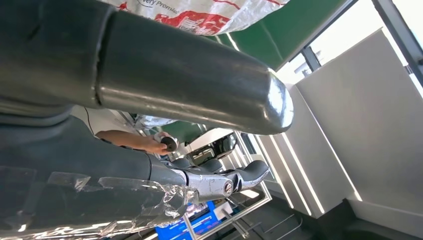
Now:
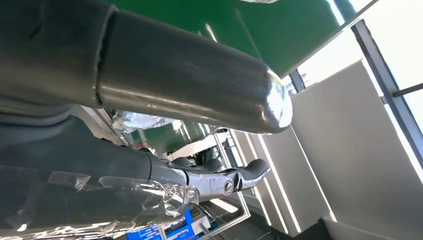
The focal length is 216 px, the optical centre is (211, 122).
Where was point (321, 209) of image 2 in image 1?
[345, 189]
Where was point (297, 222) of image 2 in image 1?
[320, 204]
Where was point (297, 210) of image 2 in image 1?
[319, 191]
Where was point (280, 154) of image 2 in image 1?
[298, 136]
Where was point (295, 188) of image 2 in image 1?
[316, 170]
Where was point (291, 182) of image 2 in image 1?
[312, 164]
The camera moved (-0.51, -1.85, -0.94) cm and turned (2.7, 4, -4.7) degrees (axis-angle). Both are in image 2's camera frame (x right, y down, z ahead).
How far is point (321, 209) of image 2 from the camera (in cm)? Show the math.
Same point in image 1: (345, 189)
Lens distortion: small
Without the rotation = (345, 189) rotated by (-2.7, -4, 4.7) degrees = (321, 207)
Disparity in y = 207 − 209 = -2 px, too small to triangulate
Depth by eye ≈ 230.5 cm
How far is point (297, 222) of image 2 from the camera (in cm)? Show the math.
Same point in image 1: (320, 204)
Lens distortion: small
Without the rotation = (320, 204) rotated by (-2.7, -4, 4.7) degrees = (296, 221)
Disparity in x = 296 − 297 = -1 px, too small to triangulate
Depth by eye ≈ 229.8 cm
